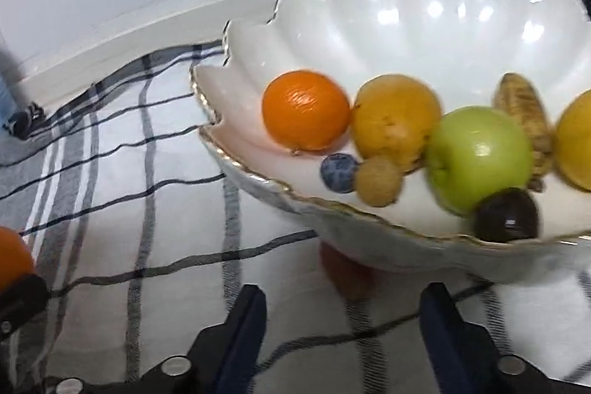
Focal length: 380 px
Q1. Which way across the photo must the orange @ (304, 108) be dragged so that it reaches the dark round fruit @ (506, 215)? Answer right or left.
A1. Right.

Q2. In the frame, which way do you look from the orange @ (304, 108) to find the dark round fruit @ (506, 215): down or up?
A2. Down.

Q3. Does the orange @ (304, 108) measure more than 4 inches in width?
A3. No.

